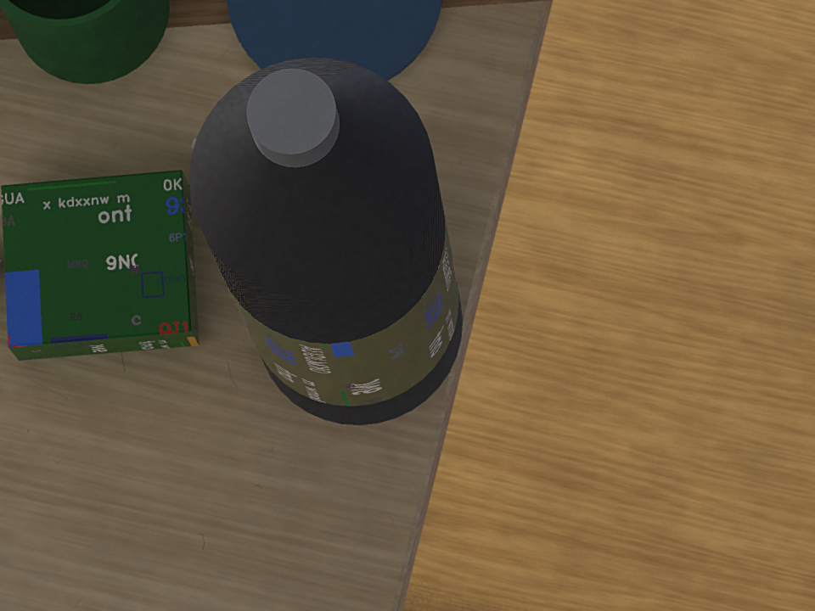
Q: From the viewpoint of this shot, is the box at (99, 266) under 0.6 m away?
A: Nope.
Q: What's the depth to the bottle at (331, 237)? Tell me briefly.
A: Depth: 1.15 m.
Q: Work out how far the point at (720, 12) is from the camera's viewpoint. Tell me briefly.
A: 2.32 m or so.
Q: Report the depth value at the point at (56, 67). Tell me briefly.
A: About 1.42 m from the camera.
